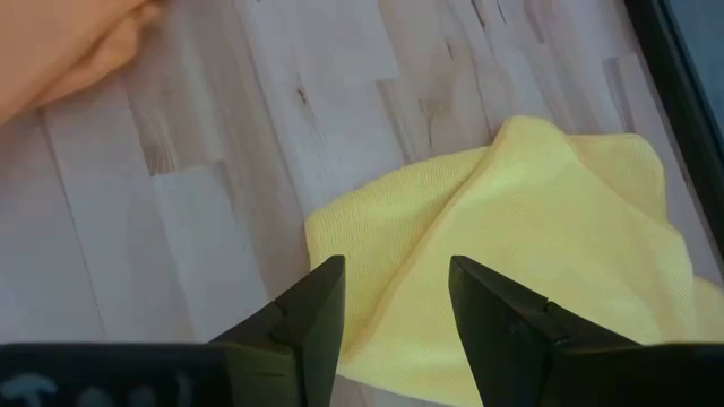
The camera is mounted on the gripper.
- Quick one: fingertip distance to the cloth near (541, 204), in cm?
- Something like 19.3 cm.
